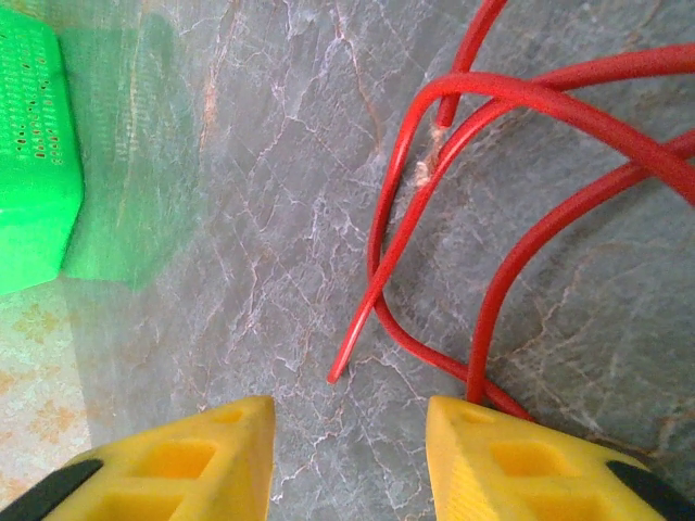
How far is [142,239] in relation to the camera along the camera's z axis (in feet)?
0.873

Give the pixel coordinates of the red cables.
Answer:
(510, 261)

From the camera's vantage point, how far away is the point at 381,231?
0.345ft

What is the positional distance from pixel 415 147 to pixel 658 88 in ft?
0.151

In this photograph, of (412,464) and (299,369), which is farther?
(299,369)

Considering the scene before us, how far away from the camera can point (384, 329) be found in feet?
0.358

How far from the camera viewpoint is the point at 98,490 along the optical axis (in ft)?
0.187

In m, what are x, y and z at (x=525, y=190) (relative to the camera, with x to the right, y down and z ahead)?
(0.032, -0.012, 0.078)

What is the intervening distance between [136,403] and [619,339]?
34.9cm

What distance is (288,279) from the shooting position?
5.59 inches

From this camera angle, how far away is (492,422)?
77mm

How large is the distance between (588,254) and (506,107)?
2.9 cm

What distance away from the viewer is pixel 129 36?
0.247 m

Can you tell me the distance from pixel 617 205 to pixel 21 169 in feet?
1.403

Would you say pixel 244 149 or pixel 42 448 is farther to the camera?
pixel 42 448

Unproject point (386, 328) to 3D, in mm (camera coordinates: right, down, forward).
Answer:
(9, 18, 107)

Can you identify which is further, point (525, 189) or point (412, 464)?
point (412, 464)

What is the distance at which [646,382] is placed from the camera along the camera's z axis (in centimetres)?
6.6
